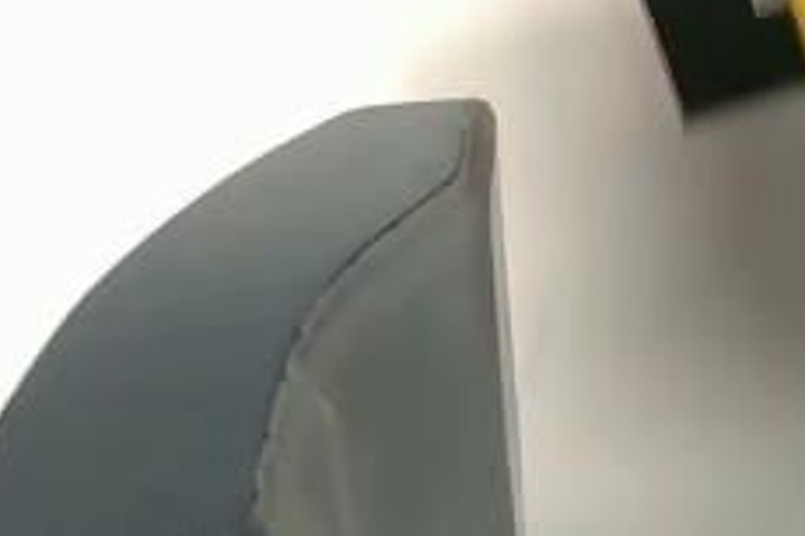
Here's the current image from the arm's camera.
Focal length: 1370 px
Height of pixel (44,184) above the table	0 cm
